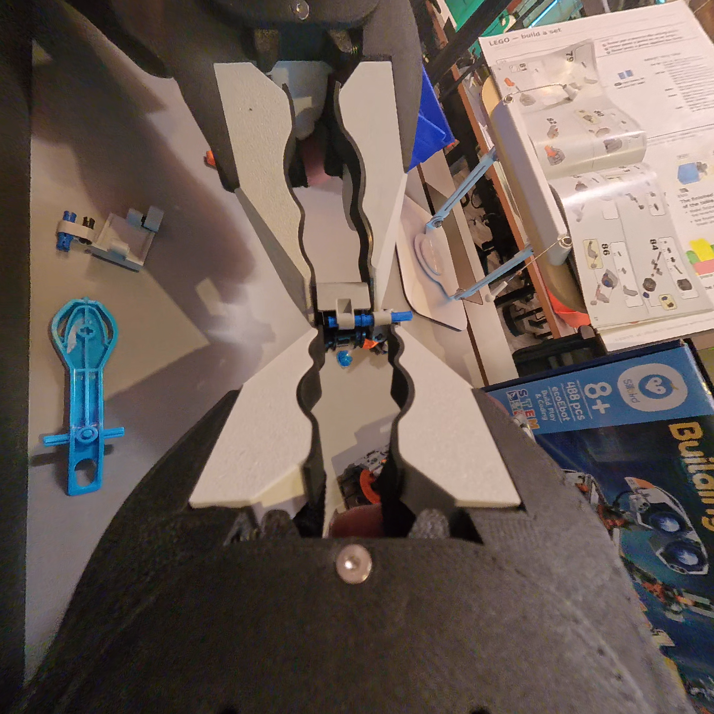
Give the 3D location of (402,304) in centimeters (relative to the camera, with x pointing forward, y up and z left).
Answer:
(39.5, 6.9, -6.0)

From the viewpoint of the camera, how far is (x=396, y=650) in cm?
4.1

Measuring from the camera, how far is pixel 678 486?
262 millimetres

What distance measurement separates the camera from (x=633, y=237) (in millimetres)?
317

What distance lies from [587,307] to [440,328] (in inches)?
7.15

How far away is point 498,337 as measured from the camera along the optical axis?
60.5 centimetres

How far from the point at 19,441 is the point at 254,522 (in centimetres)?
13.7

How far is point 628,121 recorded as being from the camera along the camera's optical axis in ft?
1.131

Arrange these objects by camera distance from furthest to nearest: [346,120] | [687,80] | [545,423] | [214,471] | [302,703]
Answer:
[687,80] → [545,423] → [346,120] → [214,471] → [302,703]

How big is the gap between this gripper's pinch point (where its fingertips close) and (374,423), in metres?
0.161

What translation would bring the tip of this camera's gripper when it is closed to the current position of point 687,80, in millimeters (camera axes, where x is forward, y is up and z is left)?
(216, 326, -406)

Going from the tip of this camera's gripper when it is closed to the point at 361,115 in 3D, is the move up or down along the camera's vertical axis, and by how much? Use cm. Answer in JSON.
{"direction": "up", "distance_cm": 8.4}

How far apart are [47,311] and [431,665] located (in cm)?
21.5

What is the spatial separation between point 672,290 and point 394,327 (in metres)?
0.360

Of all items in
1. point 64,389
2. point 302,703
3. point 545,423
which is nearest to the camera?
point 302,703

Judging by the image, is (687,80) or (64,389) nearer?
(64,389)

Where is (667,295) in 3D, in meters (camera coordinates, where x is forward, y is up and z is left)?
(0.307, 0.063, -0.318)

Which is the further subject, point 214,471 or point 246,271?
point 246,271

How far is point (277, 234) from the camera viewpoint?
0.125 metres

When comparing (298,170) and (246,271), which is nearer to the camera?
(298,170)

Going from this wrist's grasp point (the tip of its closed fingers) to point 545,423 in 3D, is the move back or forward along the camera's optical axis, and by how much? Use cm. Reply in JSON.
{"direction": "forward", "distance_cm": 18.5}

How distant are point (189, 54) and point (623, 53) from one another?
0.558 meters

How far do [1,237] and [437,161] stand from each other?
75.5 cm

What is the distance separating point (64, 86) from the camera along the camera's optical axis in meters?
0.193

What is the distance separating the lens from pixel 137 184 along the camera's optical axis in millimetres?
207

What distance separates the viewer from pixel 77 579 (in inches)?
5.27

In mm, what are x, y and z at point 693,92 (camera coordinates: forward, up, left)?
(365, 322, -410)
